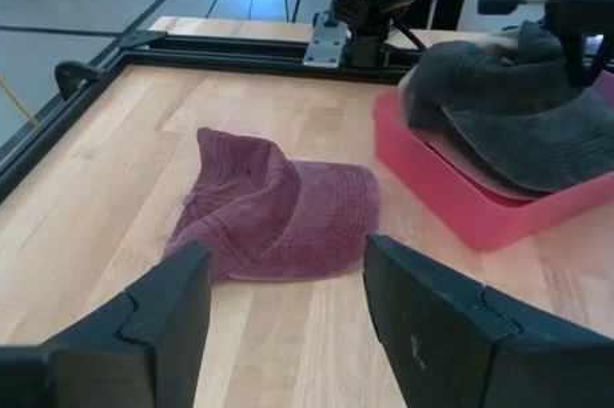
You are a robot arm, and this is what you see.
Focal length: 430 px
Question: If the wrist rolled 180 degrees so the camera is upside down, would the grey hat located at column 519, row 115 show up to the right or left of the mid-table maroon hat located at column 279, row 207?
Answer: left

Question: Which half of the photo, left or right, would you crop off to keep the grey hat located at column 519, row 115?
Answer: left

